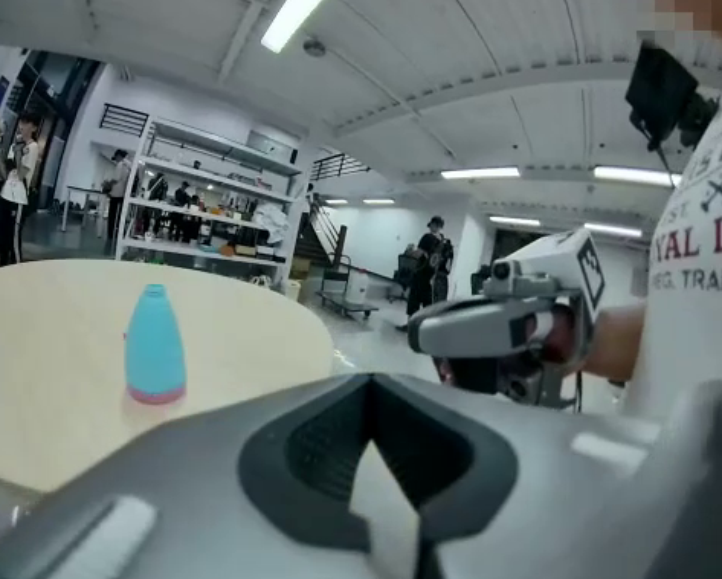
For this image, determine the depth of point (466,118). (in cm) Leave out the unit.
221.6
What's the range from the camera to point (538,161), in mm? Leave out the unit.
2601
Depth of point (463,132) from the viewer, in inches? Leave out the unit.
99.9
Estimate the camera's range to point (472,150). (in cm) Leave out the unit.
295.0
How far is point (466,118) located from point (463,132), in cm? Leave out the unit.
33.7
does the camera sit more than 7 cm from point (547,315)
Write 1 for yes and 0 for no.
1
